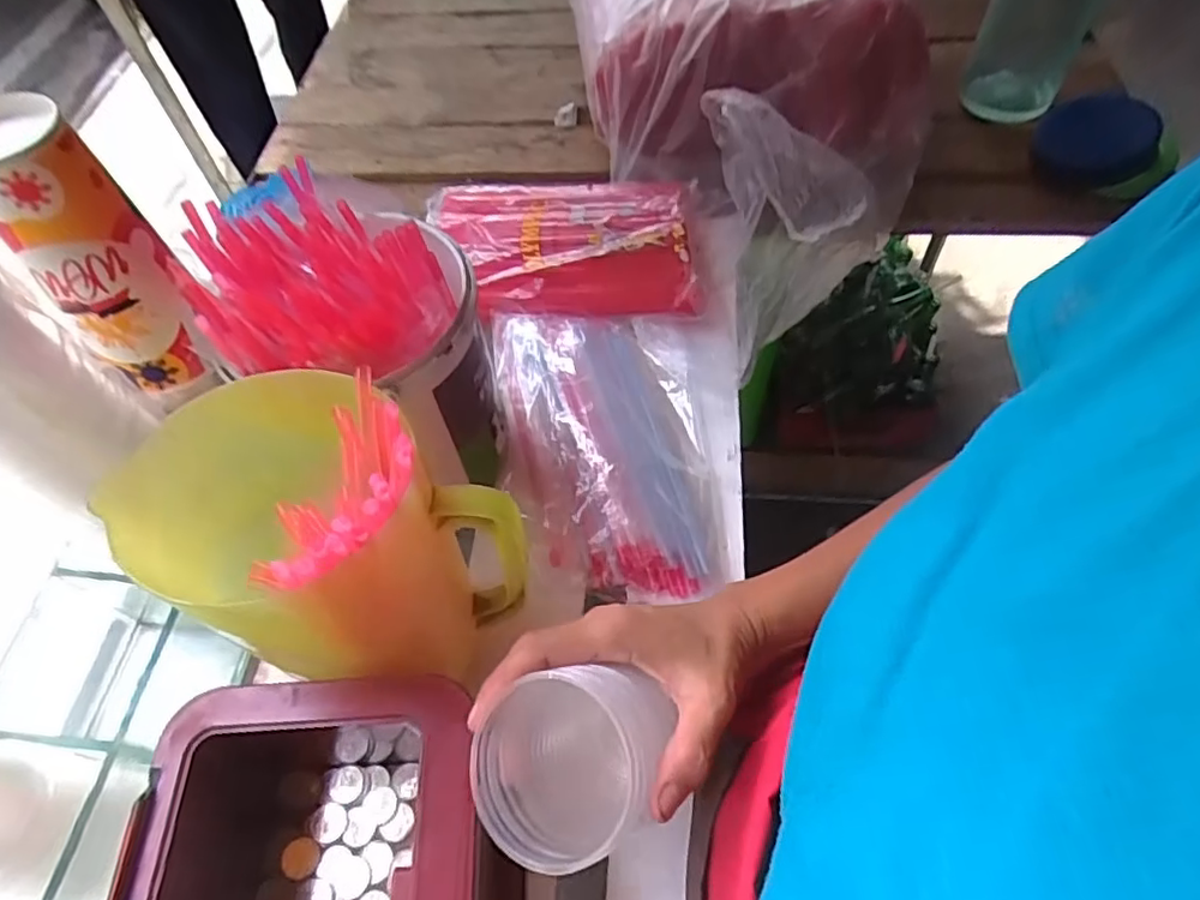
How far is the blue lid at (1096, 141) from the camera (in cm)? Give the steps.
Edge pixels: (1031, 141), (1161, 140)
Physical size: about 14.6 cm
Apparent size = sqrt((1161 - 1031)^2 + (141 - 140)^2) = 130 px
Focal length: about 700 px
Distance from the camera = focal length * physical size / apparent size = 700 * 14.6 / 130 = 78.6 cm
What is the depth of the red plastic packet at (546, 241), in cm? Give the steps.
Edge pixels: (427, 216), (687, 213)
Physical size: about 26.7 cm
Apparent size = sqrt((687 - 427)^2 + (216 - 213)^2) = 260 px
Distance from the camera = focal length * physical size / apparent size = 700 * 26.7 / 260 = 71.9 cm
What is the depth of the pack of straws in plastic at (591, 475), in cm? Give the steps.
Edge pixels: (567, 318), (641, 599)
Physical size: about 24.6 cm
Apparent size = sqrt((641 - 567)^2 + (599 - 318)^2) = 291 px
Distance from the camera = focal length * physical size / apparent size = 700 * 24.6 / 291 = 59.2 cm
